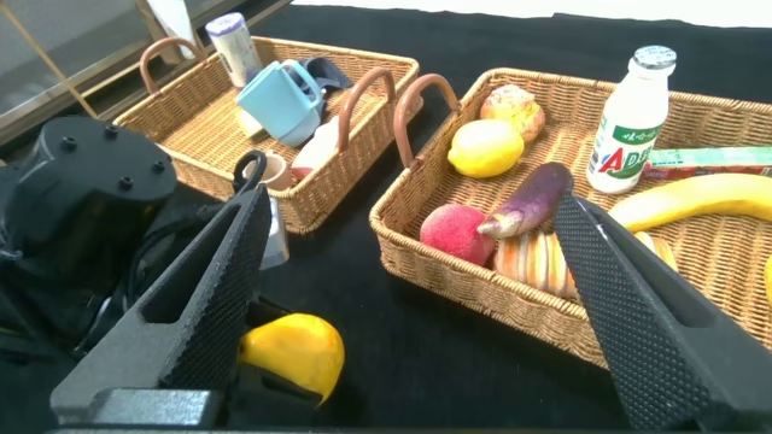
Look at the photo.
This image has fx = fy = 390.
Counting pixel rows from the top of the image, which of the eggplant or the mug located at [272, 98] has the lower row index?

the mug

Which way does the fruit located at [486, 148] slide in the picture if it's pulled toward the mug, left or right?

left

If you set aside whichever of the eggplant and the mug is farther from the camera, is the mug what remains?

no

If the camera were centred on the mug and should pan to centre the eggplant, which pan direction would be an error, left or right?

left

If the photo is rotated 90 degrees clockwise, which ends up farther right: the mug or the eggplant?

the mug

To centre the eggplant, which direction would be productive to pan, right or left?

right

